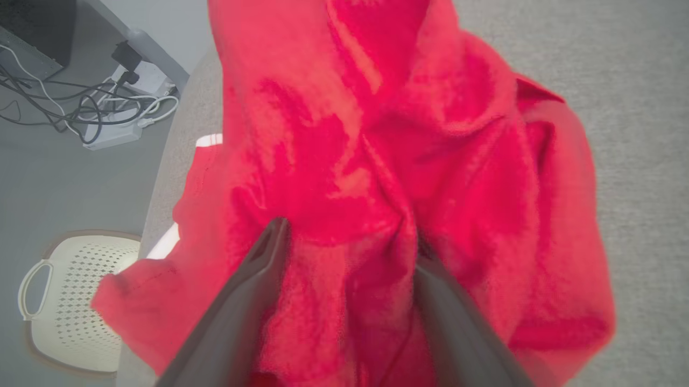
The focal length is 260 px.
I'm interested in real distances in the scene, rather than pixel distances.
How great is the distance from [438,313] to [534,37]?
0.207 meters

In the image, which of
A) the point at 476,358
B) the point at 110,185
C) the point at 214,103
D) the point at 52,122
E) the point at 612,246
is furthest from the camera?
the point at 52,122

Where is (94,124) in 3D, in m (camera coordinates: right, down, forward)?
(-0.721, -0.180, 0.746)

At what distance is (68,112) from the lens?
808 mm

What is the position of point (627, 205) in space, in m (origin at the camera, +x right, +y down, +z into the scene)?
(0.143, 0.009, 0.127)

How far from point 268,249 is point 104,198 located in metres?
0.863

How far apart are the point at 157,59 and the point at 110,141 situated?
1.168 feet

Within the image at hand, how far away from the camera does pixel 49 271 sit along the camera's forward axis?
47.5 cm

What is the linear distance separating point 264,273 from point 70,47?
145.6cm

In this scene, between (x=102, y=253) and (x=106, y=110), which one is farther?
(x=106, y=110)

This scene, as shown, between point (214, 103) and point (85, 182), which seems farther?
point (85, 182)

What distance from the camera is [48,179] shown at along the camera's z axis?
2.495ft

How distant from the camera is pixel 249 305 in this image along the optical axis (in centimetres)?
6.8

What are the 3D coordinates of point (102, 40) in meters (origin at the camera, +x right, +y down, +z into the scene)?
(-0.893, -0.542, 0.940)

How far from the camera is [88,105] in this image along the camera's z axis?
0.781 m

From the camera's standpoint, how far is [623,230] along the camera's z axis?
0.404 ft

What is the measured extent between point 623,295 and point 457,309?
0.377ft

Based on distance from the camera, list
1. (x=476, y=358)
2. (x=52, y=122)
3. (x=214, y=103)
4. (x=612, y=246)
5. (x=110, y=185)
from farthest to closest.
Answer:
(x=52, y=122) → (x=110, y=185) → (x=214, y=103) → (x=612, y=246) → (x=476, y=358)

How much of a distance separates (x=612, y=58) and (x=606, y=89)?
1.11 inches

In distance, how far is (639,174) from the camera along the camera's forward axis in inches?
5.12

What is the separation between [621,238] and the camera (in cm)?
12.2

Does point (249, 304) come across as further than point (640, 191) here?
No

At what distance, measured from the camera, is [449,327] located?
2.41 inches
